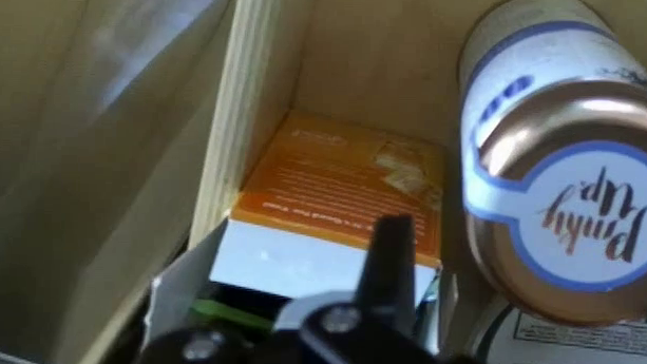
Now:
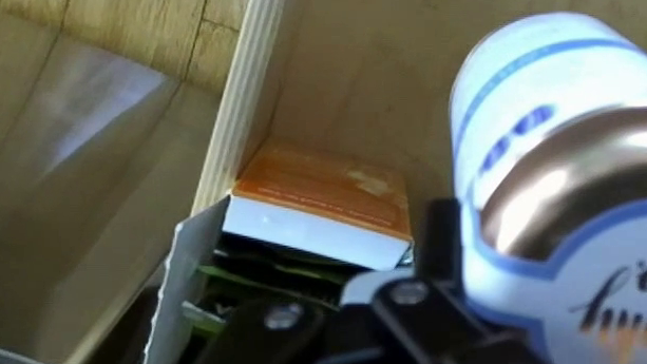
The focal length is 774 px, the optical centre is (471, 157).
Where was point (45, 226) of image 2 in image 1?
[74, 193]
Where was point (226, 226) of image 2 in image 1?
[214, 272]
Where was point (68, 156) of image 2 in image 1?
[111, 103]
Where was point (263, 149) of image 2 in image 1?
[280, 134]
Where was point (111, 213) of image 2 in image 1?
[146, 170]
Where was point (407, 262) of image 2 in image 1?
[432, 300]
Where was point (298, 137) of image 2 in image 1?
[325, 110]
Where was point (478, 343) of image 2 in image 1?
on the gripper
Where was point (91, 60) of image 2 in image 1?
out of view
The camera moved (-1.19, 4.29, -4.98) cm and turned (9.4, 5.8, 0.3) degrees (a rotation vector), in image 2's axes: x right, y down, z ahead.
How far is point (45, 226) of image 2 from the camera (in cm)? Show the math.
Match in image 1: (74, 193)
Lens distortion: small
With the camera's turn undone = (74, 193) rotated by (-9.4, -5.8, -0.3) degrees = (-41, 331)
Parallax in y = 331 - 226 = 105 px
Pixels from centre = 331 - 157 = 174 px
Depth = (focal length · move down - pixels from centre · move ahead) / parallax = (774 · 4.29 - 174 · (-4.98)) / 105 = (3320.46 - (-866.52)) / 105 = 4186.98 / 105 = 39.9 cm
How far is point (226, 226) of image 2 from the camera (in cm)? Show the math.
Match in image 1: (214, 272)
Lens distortion: small
With the camera's turn undone = (214, 272) rotated by (-9.4, -5.8, -0.3) degrees = (112, 416)
Parallax in y = 416 - 226 = 190 px
Pixels from centre = 416 - 157 = 259 px
Depth = (focal length · move down - pixels from centre · move ahead) / parallax = (774 · 4.29 - 259 · (-4.98)) / 190 = (3320.46 - (-1289.82)) / 190 = 4610.28 / 190 = 24.3 cm
